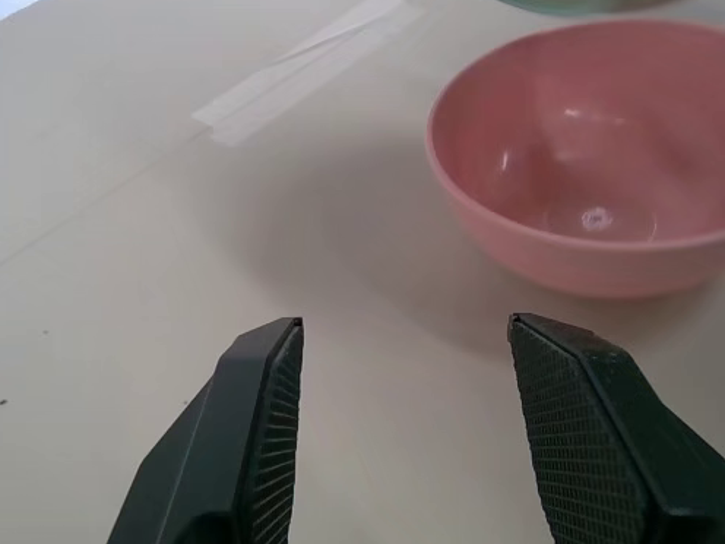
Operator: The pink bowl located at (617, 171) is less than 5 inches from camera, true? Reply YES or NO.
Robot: NO
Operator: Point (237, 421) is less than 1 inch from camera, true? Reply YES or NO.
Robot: NO
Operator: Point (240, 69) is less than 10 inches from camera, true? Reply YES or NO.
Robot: NO
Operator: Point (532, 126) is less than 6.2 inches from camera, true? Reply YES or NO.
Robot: NO
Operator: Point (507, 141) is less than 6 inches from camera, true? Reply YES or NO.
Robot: NO
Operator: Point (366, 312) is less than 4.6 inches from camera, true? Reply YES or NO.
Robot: NO
